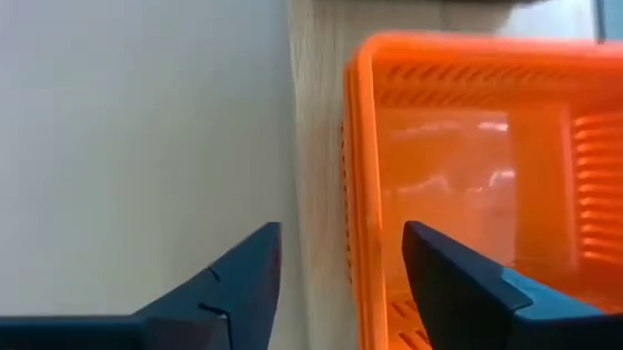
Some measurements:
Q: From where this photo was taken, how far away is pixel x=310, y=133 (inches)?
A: 7.6 in
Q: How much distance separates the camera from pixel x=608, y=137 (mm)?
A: 203 mm
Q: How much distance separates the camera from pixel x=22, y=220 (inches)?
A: 7.4 in
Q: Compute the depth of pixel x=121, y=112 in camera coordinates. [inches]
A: 7.8 in
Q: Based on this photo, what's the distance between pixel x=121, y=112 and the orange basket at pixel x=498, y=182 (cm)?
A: 21.8 cm
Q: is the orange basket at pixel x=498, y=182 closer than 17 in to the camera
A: yes
